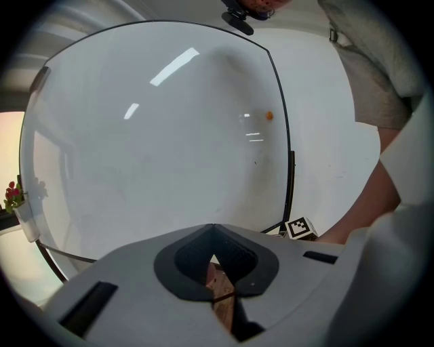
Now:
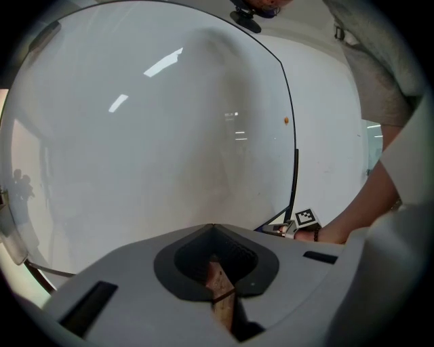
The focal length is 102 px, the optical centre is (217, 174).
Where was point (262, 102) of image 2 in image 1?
[224, 100]
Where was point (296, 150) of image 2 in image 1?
[290, 152]
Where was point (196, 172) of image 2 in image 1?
[132, 189]
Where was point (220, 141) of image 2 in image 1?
[154, 157]
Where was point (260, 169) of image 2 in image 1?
[217, 183]
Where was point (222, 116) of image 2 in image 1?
[156, 130]
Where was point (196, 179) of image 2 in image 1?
[133, 195]
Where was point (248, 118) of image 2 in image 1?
[195, 125]
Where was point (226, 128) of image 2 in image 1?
[161, 142]
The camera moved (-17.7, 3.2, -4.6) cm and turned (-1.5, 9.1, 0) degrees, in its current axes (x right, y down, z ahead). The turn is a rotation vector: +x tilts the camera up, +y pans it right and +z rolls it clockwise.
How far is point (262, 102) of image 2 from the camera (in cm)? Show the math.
In image 1: (224, 100)
Lens distortion: too large to triangulate
Estimated depth ≈ 29.3 cm
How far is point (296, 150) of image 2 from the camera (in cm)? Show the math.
In image 1: (290, 152)
Lens distortion: too large to triangulate
Estimated depth ≈ 46.6 cm
